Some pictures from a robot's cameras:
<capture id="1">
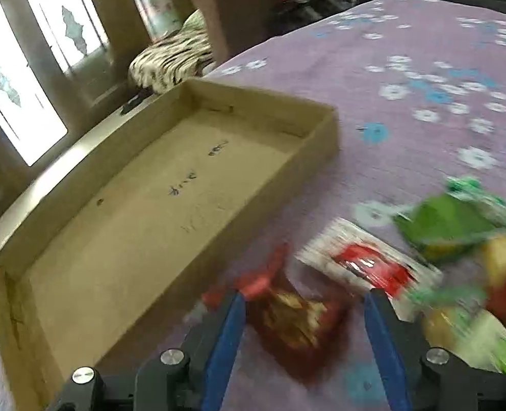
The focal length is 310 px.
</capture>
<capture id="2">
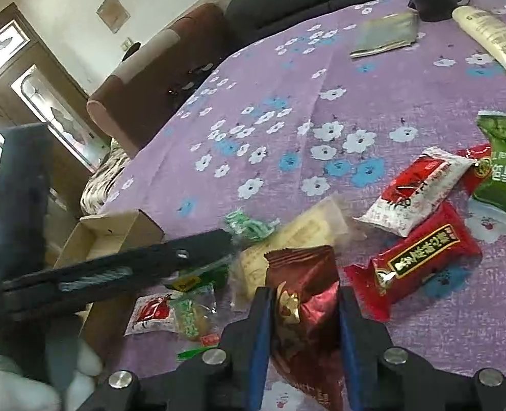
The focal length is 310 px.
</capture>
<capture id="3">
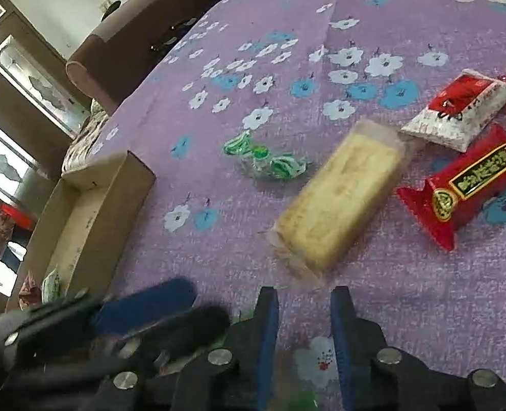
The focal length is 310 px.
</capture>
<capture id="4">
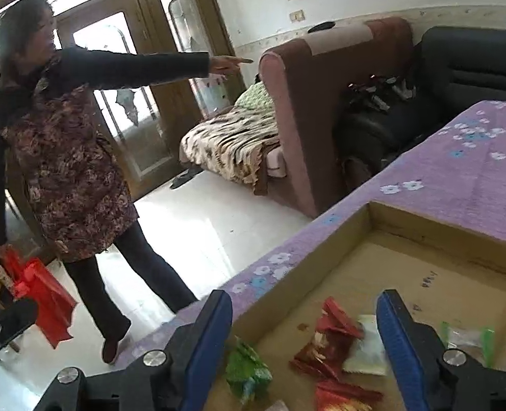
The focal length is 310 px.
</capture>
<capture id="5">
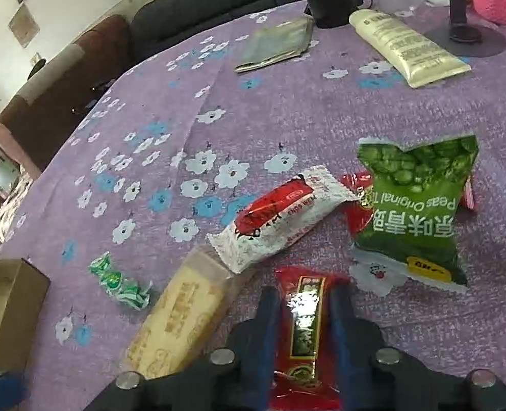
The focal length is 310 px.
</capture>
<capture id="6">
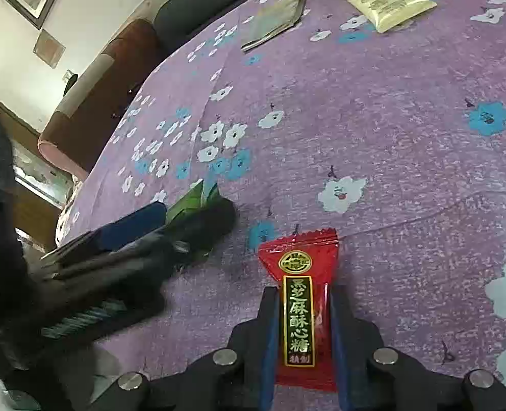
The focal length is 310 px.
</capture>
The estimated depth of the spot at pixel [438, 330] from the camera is 9.0 cm.
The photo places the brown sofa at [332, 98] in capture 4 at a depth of 135.4 cm.
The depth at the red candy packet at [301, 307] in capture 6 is 11.1 cm.
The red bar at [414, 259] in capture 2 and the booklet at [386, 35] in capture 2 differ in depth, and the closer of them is the red bar.
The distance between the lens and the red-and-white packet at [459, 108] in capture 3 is 11.8 cm.
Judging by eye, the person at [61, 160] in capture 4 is 78.5 cm from the camera.
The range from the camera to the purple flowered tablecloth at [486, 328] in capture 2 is 9.9 cm.
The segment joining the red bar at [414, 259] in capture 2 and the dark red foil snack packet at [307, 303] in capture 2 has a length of 6.0 cm.
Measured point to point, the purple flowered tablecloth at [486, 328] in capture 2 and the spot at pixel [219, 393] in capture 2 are 11.3 cm apart.
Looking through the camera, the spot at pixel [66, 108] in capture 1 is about 250.4 cm away.
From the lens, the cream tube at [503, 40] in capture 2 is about 17.6 cm away.
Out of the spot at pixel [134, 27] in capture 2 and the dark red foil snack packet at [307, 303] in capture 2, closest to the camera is the dark red foil snack packet at [307, 303] in capture 2.
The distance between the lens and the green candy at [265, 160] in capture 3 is 17.7 cm.
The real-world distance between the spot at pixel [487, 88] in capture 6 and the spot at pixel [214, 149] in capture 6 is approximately 20.6 cm.
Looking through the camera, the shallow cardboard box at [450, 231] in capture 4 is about 26.9 cm away.
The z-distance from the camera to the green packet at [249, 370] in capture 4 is 22.5 cm.
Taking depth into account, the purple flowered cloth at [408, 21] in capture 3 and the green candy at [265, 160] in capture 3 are 17.4 cm apart.
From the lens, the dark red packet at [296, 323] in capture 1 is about 13.3 cm away.
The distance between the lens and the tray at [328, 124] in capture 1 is 21.0 cm.
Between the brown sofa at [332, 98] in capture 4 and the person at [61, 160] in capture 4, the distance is 113.9 cm.
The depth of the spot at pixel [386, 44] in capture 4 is 141.8 cm.
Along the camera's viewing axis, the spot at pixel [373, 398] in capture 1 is 11.7 cm out.
